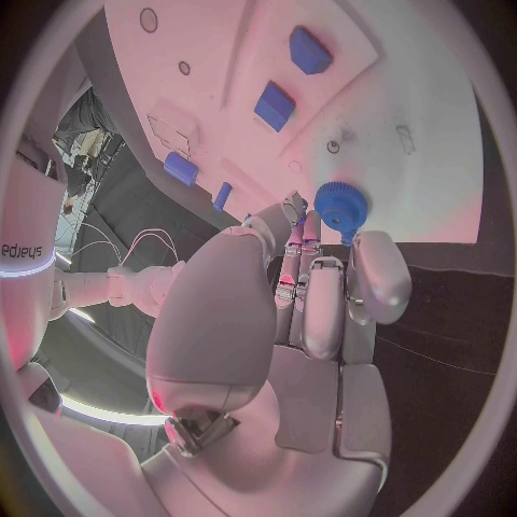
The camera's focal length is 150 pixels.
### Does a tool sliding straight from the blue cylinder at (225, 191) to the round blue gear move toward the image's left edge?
no

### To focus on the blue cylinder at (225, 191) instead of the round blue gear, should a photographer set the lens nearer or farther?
farther

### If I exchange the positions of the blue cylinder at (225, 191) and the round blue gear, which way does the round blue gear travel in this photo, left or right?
left

